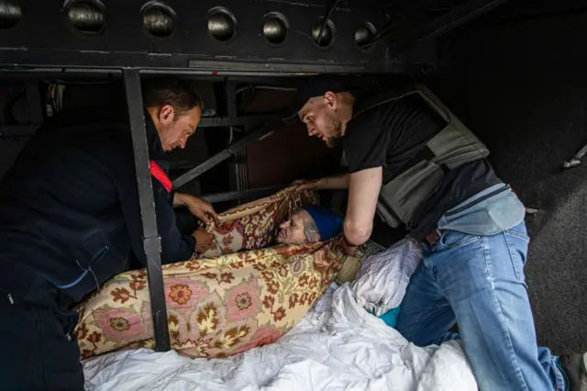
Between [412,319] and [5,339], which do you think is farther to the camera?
[412,319]

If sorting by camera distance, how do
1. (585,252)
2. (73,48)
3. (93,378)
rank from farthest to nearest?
1. (585,252)
2. (93,378)
3. (73,48)

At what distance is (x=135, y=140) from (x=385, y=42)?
3.34 ft

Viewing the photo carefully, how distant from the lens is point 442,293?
1678 mm

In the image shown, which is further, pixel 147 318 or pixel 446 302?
pixel 446 302

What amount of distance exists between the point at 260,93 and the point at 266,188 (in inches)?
23.6

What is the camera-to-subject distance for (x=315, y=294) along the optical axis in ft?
6.59

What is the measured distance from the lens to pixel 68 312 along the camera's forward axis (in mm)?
1314

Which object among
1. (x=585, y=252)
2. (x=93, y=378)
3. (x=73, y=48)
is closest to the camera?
(x=73, y=48)

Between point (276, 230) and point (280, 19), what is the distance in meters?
1.38

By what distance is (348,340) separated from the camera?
1.70 m

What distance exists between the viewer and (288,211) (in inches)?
97.2

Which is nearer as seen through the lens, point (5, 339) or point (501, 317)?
point (5, 339)

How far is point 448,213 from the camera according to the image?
1636mm

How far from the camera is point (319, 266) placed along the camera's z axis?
2.04 metres

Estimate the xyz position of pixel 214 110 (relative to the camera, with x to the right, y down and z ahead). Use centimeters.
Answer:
(-46, -49, 230)

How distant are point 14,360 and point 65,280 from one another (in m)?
0.26

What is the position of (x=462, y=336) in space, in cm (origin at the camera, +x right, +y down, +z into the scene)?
(66, 55, 155)

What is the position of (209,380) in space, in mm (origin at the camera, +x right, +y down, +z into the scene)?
(-310, 683, 1459)

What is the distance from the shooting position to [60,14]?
1.04m

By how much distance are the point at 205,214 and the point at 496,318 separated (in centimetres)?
151

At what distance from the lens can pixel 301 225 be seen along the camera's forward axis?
226 centimetres

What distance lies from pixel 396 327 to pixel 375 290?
0.25 meters
